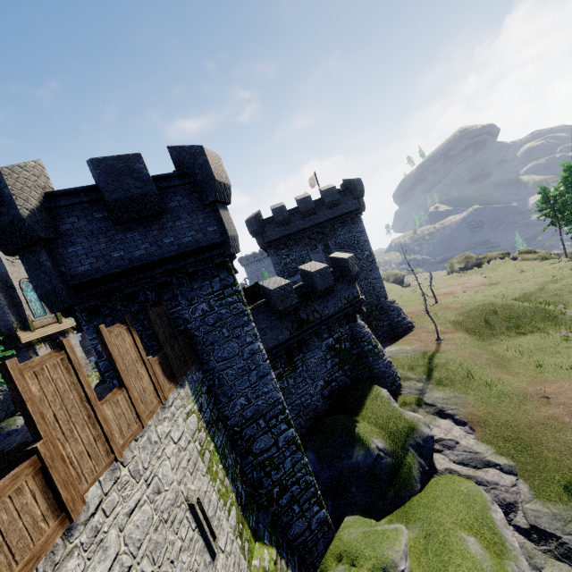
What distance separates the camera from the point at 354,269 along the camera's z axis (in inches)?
771

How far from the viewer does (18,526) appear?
10.3 feet

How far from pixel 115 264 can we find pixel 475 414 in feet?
60.8

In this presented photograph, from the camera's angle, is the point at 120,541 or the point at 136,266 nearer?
the point at 120,541

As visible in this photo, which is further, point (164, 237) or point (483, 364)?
point (483, 364)

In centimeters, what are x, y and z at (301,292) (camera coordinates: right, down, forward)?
(96, 41, 1752)

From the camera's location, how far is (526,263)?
4691cm

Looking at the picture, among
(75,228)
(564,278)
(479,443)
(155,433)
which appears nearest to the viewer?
(155,433)

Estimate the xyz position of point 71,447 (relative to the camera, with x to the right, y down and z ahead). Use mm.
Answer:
(-3046, 2296, 4070)

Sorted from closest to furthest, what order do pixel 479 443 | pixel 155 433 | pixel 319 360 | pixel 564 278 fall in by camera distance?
pixel 155 433 → pixel 479 443 → pixel 319 360 → pixel 564 278

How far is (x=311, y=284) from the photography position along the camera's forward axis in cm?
1783

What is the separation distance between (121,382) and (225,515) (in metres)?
5.03

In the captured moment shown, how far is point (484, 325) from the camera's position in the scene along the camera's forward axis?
2550cm

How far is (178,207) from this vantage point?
30.7ft

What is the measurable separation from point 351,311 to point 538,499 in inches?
474

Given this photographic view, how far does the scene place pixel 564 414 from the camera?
13781 mm

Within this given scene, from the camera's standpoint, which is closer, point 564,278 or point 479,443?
point 479,443

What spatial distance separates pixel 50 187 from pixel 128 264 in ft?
9.29

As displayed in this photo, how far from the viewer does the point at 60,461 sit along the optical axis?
12.4ft

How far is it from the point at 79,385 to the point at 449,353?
2326cm

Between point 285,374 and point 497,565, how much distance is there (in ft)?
36.4

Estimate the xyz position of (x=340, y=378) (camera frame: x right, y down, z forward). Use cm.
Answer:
(368, 620, 1916)

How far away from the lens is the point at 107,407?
4.98m
